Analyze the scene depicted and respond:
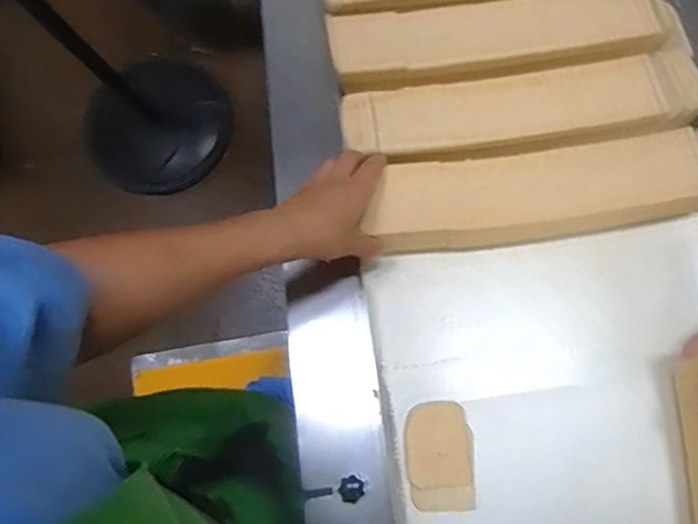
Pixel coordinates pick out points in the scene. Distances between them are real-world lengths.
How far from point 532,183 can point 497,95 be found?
10.7 centimetres

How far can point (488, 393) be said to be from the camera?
0.57 meters

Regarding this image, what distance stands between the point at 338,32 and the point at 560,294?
1.237ft

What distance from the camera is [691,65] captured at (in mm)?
580

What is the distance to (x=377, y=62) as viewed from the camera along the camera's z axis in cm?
61.8

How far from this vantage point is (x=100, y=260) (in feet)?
1.33

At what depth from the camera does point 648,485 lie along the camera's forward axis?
510mm

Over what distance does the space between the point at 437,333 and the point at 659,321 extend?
8.79 inches

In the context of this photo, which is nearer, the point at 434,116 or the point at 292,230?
the point at 292,230

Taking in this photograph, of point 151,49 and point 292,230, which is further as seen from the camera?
point 151,49

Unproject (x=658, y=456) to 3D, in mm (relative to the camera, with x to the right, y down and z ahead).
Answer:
(283, 177, 513)

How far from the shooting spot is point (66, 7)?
1.38 metres

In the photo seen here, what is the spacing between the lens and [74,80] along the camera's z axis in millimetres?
1602

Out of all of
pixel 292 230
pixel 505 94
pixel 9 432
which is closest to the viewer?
pixel 9 432

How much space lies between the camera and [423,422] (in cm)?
54.5

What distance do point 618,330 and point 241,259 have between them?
374 mm

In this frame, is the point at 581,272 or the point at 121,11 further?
the point at 121,11

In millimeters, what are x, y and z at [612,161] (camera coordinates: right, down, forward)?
(267, -101, 553)

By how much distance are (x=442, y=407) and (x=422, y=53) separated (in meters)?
0.37

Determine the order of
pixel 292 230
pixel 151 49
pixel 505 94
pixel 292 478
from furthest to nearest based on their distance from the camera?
pixel 151 49
pixel 505 94
pixel 292 478
pixel 292 230

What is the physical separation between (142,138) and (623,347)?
1.43 meters

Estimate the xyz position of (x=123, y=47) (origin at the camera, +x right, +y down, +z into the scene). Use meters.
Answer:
(-0.595, -0.573, 1.572)

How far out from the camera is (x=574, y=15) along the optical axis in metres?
0.61
